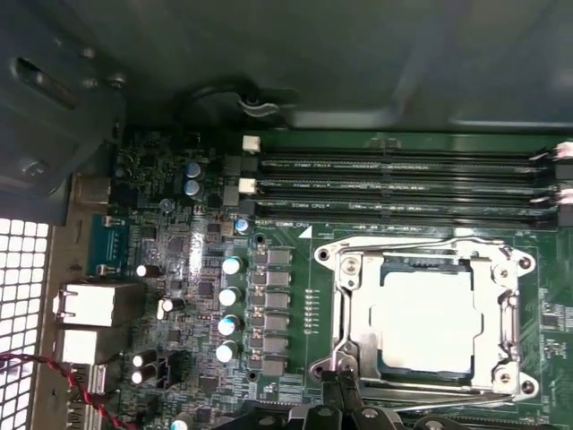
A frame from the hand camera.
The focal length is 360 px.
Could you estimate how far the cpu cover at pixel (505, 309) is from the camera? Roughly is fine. 16 centimeters
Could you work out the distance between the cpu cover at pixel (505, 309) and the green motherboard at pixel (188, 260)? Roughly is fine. 15 centimeters
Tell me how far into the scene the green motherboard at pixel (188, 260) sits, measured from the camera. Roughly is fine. 17 centimeters
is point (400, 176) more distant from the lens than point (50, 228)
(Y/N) Y
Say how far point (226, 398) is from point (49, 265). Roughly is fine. 10 centimeters
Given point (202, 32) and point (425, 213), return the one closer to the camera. point (202, 32)
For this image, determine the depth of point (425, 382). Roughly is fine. 16 centimeters
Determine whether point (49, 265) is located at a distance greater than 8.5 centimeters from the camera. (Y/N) Y
